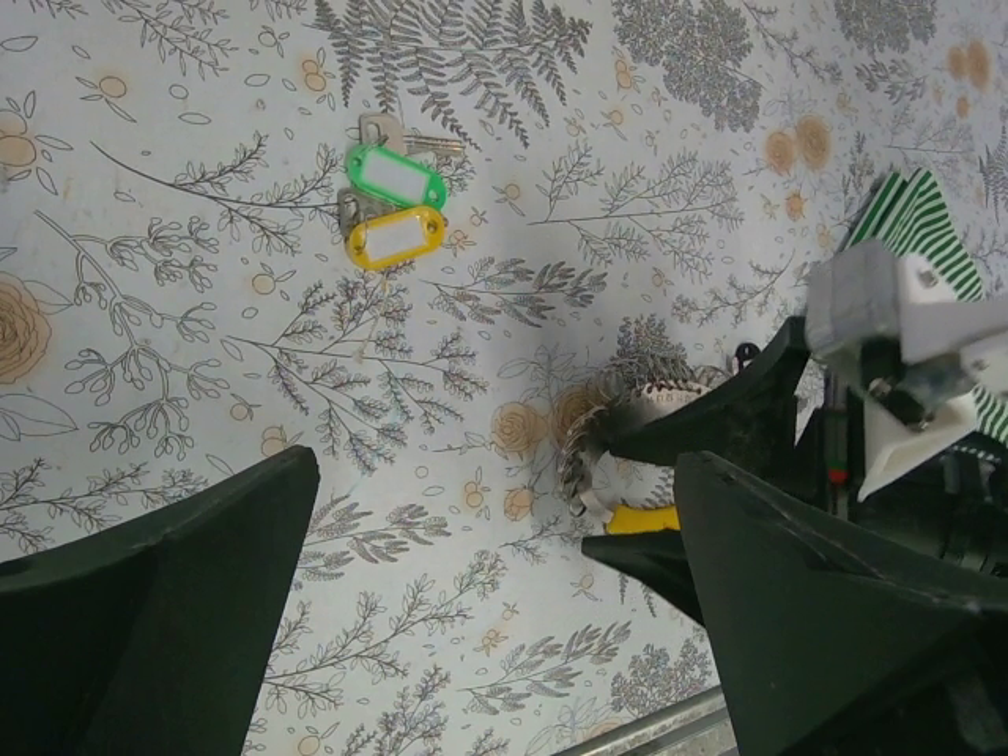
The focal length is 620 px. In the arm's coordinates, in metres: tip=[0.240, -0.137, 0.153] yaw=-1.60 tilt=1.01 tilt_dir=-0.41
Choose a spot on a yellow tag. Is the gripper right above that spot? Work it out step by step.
Yellow tag: pixel (389, 240)
Going straight down, the gripper lands at: (333, 437)
Offset right in the image: about 0.023 m
Offset up in the image: about 0.091 m
Image right, in the arm's axes = (cos(yaw), sin(yaw)) = (cos(-1.60), sin(-1.60)) = (-0.029, -1.000)
Image up, in the arm's axes = (-sin(yaw), cos(yaw)) = (1.000, -0.029)
Move = offset right * image right + offset up * image up = 0.023 * (-0.029, -1.000) + 0.091 * (1.000, -0.029) = (0.090, -0.026) m
Goal = tip + move = (0.240, -0.137) + (0.090, -0.026) = (0.330, -0.163) m
Length of the move = sqrt(0.090^2 + (-0.026)^2) = 0.094 m
Lined up (within 0.02 m)? 0.094 >= 0.02, so no
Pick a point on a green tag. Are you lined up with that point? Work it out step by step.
Green tag: pixel (380, 172)
Going straight down, the gripper lands at: (333, 437)
Offset right in the image: about 0.018 m
Offset up in the image: about 0.122 m
Image right, in the arm's axes = (cos(yaw), sin(yaw)) = (cos(-1.60), sin(-1.60)) = (-0.029, -1.000)
Image up, in the arm's axes = (-sin(yaw), cos(yaw)) = (1.000, -0.029)
Move = offset right * image right + offset up * image up = 0.018 * (-0.029, -1.000) + 0.122 * (1.000, -0.029) = (0.121, -0.022) m
Goal = tip + move = (0.240, -0.137) + (0.121, -0.022) = (0.361, -0.159) m
Length of the move = sqrt(0.121^2 + (-0.022)^2) = 0.123 m
Lined up (within 0.02 m)? 0.123 >= 0.02, so no
